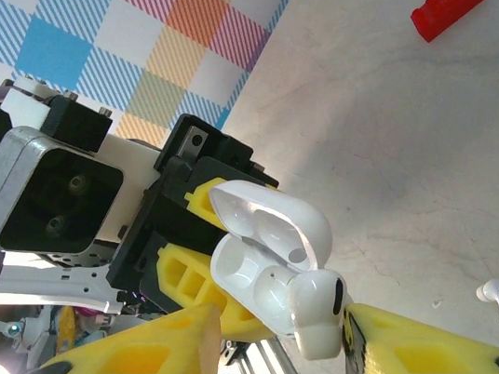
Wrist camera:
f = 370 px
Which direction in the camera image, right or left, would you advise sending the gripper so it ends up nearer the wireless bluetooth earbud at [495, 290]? right
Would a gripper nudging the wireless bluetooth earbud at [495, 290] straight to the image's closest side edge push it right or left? right
